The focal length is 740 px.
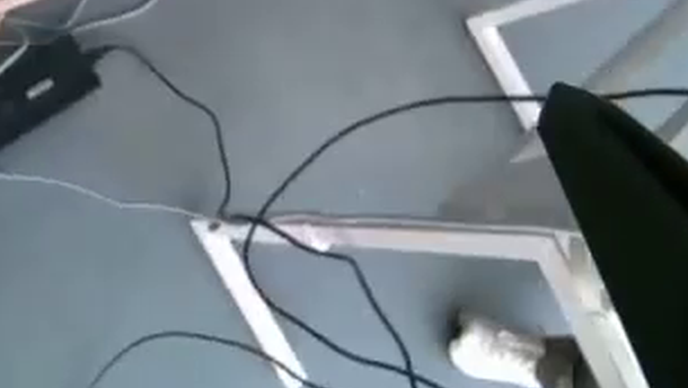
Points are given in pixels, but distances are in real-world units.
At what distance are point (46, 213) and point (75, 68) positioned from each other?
0.747ft

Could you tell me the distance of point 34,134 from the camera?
1.06 m

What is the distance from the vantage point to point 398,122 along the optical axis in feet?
4.82

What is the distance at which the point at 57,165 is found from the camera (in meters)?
1.08

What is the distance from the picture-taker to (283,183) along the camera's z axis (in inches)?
52.32

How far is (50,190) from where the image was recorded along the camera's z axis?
1.08m

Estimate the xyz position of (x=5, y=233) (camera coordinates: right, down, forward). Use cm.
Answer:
(-50.4, 6.1, 104.1)

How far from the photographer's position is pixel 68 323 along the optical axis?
1100 millimetres

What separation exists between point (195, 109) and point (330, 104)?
27.9 cm

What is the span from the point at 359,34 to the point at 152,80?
435mm

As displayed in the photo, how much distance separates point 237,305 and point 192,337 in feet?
0.31

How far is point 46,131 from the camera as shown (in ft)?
3.52

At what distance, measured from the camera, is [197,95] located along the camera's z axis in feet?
4.03

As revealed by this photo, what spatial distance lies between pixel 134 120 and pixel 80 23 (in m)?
0.18

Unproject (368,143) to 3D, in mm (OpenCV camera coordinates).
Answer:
(43, -98, 1431)

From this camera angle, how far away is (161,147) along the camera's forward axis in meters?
1.18

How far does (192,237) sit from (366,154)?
391 millimetres

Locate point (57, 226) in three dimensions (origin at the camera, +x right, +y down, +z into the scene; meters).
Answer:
(-0.438, 0.052, 1.083)
